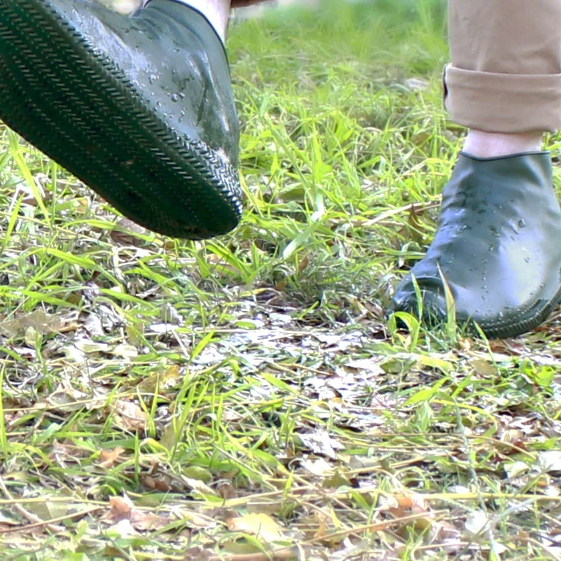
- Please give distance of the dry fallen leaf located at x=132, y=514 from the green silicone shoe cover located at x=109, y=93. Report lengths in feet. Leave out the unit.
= 1.1
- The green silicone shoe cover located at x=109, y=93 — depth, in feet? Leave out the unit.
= 4.2
